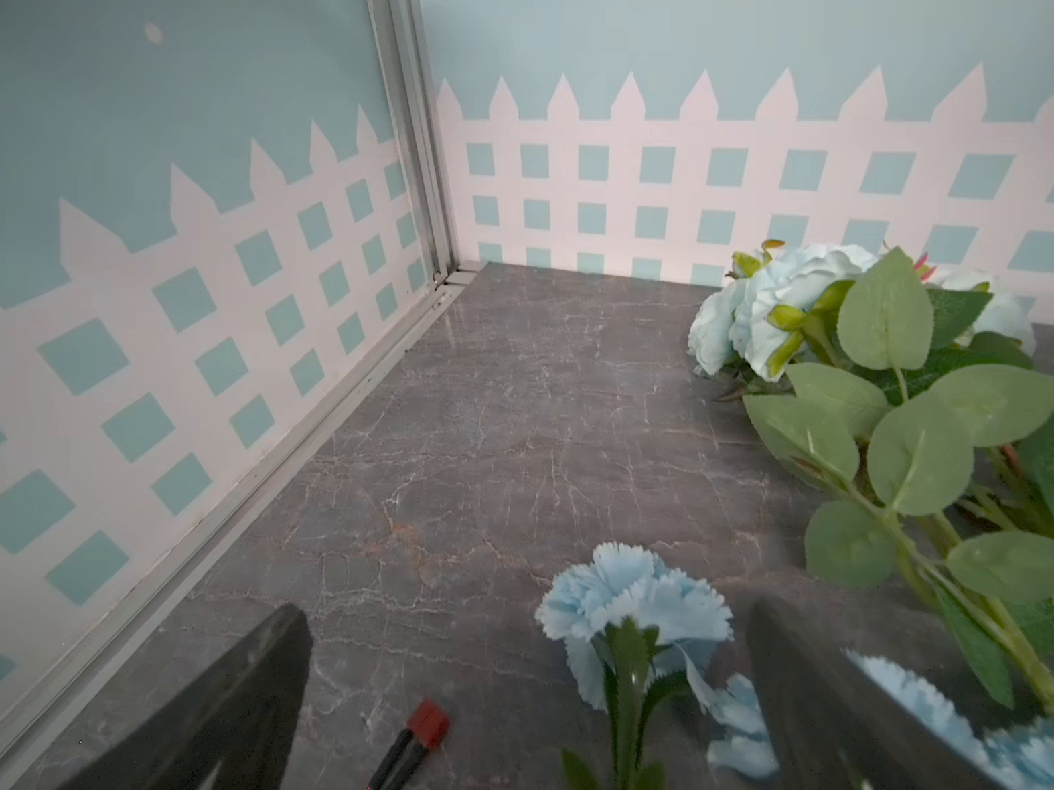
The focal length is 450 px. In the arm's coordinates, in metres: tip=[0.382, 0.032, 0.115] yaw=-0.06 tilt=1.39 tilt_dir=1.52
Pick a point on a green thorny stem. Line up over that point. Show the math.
Green thorny stem: pixel (991, 618)
Going straight down, the gripper lands at: (549, 784)
Error right in the picture: about 0.147 m
Error up in the picture: about 0.026 m
Picture right, in the arm's axes = (cos(yaw), sin(yaw)) = (cos(-0.06), sin(-0.06)) = (0.998, -0.060)
Picture up, in the arm's axes = (-sin(yaw), cos(yaw)) = (0.060, 0.998)
Move = error right * picture right + error up * picture up = 0.147 * (0.998, -0.060) + 0.026 * (0.060, 0.998) = (0.148, 0.017) m
Target = tip + move = (0.382, 0.032) + (0.148, 0.017) = (0.530, 0.049) m
Distance to move = sqrt(0.148^2 + 0.017^2) = 0.149 m
Already lined up (within 0.02 m)? 0.149 >= 0.02, so no
